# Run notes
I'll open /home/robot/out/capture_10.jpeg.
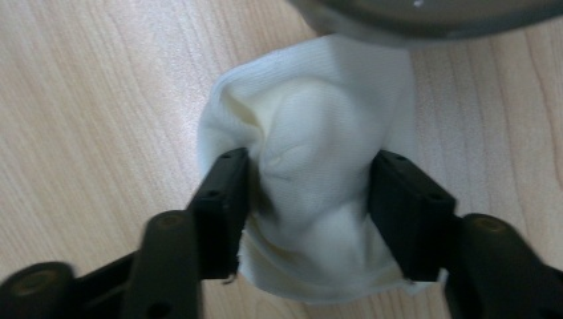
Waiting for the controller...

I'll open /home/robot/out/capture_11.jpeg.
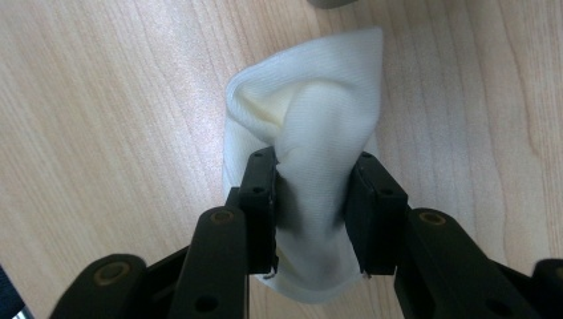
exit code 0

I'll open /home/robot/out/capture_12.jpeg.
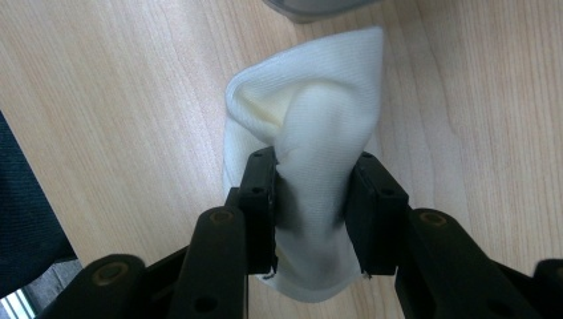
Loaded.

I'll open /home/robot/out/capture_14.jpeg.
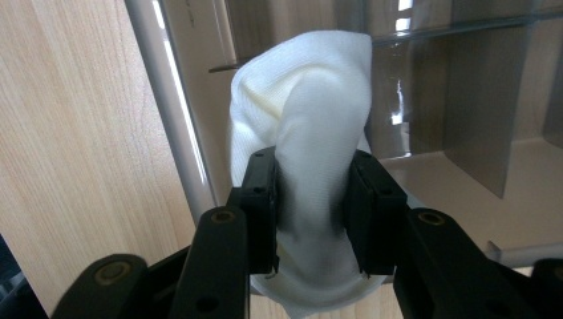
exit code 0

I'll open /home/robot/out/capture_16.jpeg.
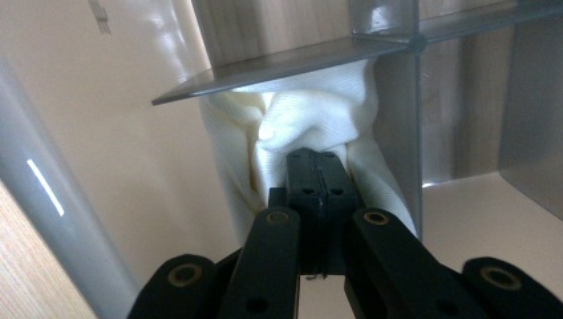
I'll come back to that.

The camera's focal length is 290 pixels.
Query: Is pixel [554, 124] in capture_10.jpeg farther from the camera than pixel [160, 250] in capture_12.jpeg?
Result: no
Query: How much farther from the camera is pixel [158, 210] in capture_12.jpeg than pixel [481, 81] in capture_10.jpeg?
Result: 8.2 centimetres
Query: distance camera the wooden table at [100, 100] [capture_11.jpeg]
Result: 12.2 centimetres
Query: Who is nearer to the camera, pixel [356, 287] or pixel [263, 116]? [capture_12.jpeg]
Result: pixel [263, 116]
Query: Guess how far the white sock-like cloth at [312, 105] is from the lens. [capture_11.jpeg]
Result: 8.4 centimetres
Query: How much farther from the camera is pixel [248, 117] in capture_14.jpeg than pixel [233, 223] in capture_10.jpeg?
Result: 3.1 centimetres
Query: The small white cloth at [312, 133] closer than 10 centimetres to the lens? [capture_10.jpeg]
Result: yes
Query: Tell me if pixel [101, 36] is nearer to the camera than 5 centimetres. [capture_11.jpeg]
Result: no
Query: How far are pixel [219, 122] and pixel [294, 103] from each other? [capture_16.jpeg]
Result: 2.6 centimetres
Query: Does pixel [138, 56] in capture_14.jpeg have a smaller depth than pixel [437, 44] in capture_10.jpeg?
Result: no
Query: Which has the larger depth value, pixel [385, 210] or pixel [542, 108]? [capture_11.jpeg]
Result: pixel [542, 108]
